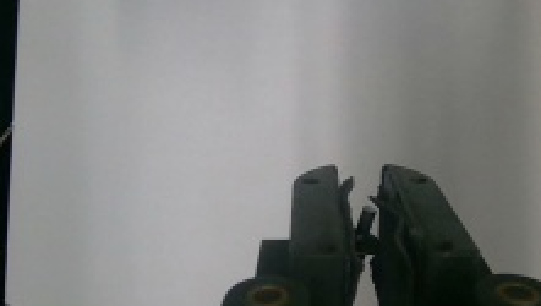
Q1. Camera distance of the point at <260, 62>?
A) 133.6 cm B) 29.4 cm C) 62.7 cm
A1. B) 29.4 cm

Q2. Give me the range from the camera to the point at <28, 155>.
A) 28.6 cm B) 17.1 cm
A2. A) 28.6 cm

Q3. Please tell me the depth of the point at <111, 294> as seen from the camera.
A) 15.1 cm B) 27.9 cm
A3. B) 27.9 cm

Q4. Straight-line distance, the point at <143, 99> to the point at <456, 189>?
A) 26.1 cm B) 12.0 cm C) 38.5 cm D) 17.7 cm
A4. D) 17.7 cm

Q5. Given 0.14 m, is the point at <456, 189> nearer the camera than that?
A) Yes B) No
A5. B) No

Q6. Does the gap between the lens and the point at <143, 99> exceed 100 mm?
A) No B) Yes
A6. B) Yes

